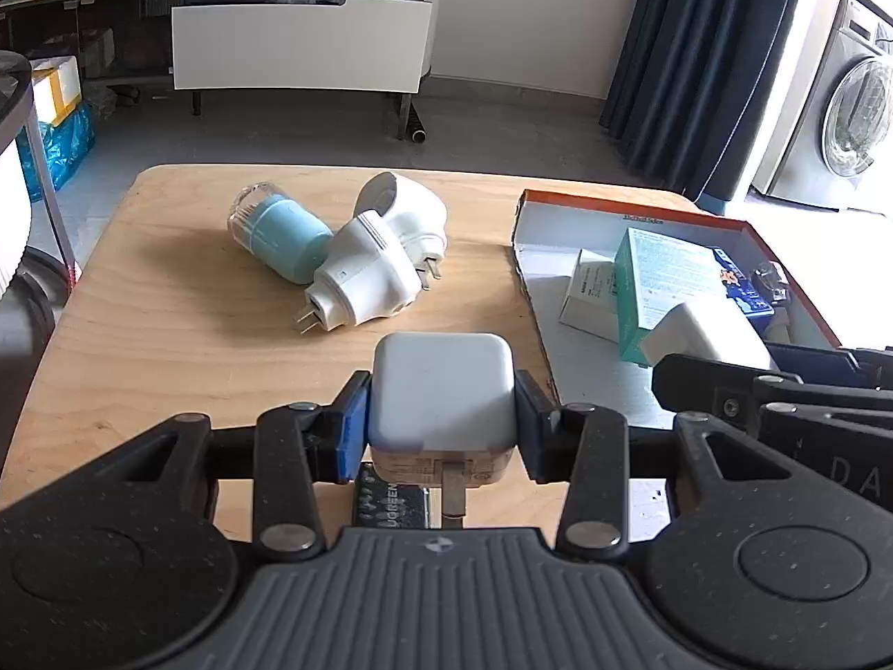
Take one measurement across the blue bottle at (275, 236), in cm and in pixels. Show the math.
Actual size: about 4.4 cm
Endpoints: (258, 259), (300, 204)
Apparent size = sqrt((300 - 258)^2 + (259 - 204)^2) = 69 px
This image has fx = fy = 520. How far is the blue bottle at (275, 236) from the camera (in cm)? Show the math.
Depth = focal length * actual size / apparent size = 520 * 4.4 / 69 = 33.2 cm
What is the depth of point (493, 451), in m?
0.119
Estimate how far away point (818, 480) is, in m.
0.062
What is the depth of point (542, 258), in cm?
38.8
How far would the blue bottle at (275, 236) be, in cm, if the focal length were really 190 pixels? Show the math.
Depth = focal length * actual size / apparent size = 190 * 4.4 / 69 = 12.1 cm
